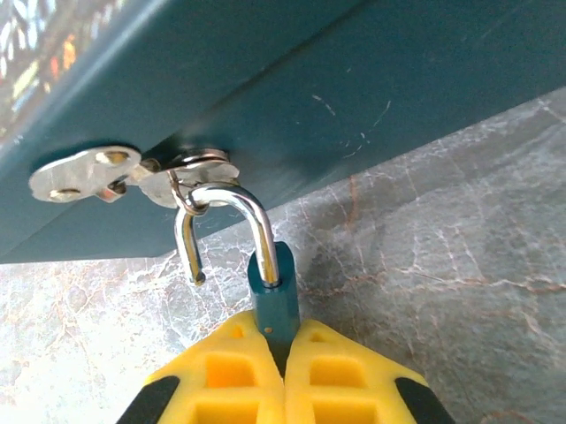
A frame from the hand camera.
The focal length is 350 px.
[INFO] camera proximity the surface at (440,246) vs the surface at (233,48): the surface at (233,48)
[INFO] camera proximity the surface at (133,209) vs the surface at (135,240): the surface at (133,209)
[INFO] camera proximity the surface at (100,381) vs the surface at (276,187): the surface at (276,187)
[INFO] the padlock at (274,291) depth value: 7.7 centimeters
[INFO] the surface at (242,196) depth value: 7.1 centimeters
